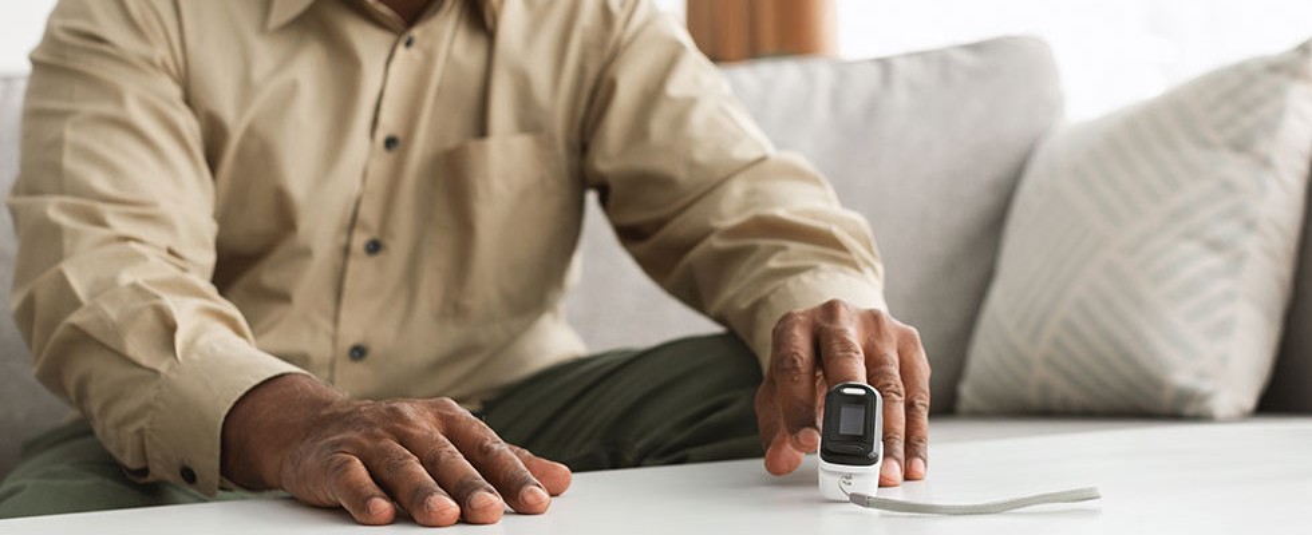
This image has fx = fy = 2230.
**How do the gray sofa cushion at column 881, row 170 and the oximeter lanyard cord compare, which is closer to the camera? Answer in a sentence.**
Between the gray sofa cushion at column 881, row 170 and the oximeter lanyard cord, the one more in the foreground is the oximeter lanyard cord.

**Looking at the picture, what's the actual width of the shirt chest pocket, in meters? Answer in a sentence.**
To fit around the shirt chest pocket, the fingers should spread 0.11 m.

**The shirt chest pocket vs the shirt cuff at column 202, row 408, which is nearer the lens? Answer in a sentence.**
Between the shirt chest pocket and the shirt cuff at column 202, row 408, the lens is nearest to the shirt cuff.

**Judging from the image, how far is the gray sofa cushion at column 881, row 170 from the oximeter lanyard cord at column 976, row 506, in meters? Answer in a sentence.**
The straight-line distance between the gray sofa cushion at column 881, row 170 and the oximeter lanyard cord at column 976, row 506 is 0.87 m.

